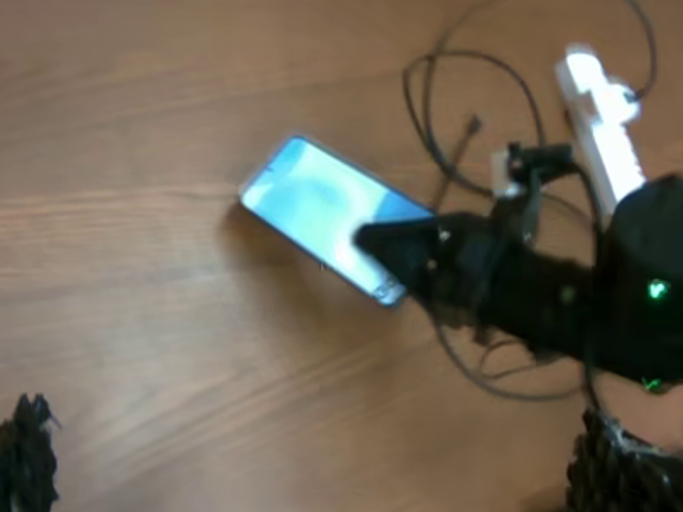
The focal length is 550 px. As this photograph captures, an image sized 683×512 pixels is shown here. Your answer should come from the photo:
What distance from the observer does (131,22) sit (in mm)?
484

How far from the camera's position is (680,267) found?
0.24 meters

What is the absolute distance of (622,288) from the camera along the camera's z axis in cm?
26.7

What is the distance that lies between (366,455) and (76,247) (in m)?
0.30

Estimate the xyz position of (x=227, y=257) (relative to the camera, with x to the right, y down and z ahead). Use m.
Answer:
(-0.098, 0.001, 0.469)

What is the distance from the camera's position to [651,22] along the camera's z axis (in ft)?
2.77

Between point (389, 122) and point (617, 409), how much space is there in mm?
404

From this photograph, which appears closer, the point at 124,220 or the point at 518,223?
the point at 518,223

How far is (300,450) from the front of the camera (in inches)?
17.95

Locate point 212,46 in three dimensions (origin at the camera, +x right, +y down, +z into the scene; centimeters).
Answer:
(-12.3, -19.9, 51.3)

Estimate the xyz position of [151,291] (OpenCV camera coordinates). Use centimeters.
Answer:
(-15.3, 2.8, 43.6)

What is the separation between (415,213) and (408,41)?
306 millimetres

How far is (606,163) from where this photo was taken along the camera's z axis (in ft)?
2.23

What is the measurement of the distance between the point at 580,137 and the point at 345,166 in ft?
1.35

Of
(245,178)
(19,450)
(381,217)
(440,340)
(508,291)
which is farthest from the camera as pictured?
(440,340)

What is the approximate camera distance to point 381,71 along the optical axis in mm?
593

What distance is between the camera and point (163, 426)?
415mm

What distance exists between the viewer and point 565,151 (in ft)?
1.21

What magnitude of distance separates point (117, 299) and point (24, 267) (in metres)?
0.07

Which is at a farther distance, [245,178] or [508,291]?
[245,178]

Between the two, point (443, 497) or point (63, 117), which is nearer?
point (63, 117)

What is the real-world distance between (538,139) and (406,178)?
0.681ft

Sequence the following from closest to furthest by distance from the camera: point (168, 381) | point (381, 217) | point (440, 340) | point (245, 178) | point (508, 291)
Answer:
point (508, 291) < point (381, 217) < point (168, 381) < point (245, 178) < point (440, 340)
